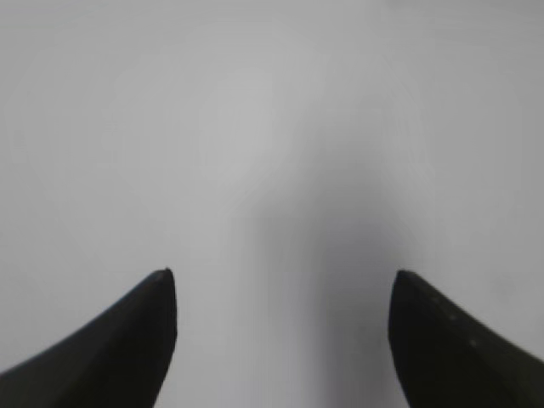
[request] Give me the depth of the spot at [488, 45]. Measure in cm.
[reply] 30.0 cm
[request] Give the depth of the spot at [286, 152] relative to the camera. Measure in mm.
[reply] 304 mm
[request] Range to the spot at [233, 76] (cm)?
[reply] 30.1 cm
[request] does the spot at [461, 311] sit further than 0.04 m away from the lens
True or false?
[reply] True
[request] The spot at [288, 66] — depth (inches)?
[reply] 11.8 in
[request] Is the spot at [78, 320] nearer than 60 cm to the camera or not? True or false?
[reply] True
